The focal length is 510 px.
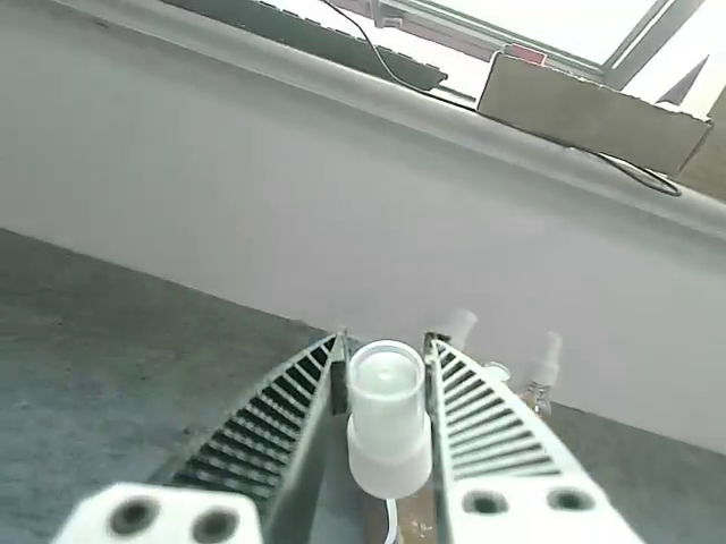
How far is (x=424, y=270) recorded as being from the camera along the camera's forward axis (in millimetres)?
526

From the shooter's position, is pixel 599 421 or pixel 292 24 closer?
pixel 292 24

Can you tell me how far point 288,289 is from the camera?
0.547 metres

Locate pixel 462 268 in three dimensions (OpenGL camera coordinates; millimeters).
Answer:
(102, 5, -522)

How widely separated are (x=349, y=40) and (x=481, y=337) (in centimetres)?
32.7

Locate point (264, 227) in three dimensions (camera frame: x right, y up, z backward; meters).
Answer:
(-0.099, 0.046, -0.519)

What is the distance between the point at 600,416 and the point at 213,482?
1.949ft

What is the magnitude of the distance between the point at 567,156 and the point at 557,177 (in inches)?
0.83

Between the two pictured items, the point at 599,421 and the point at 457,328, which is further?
the point at 599,421

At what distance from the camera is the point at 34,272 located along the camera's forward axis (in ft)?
1.613

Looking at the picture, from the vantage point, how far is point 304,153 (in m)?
0.482

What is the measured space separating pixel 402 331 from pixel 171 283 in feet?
0.829

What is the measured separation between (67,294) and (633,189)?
0.505 m

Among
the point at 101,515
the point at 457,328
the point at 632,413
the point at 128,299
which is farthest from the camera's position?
the point at 632,413

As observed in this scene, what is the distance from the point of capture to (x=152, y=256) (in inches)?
21.32

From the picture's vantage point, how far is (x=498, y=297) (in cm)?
53.3

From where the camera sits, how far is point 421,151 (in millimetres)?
470

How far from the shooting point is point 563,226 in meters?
0.491

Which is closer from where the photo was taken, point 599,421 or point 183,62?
point 183,62

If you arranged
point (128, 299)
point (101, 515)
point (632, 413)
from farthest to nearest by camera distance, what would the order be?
point (632, 413) > point (128, 299) > point (101, 515)

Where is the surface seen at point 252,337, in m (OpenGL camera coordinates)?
(-0.109, -0.064, -0.507)

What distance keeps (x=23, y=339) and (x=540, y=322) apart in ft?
1.566

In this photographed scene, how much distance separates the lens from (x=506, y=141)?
0.411 metres
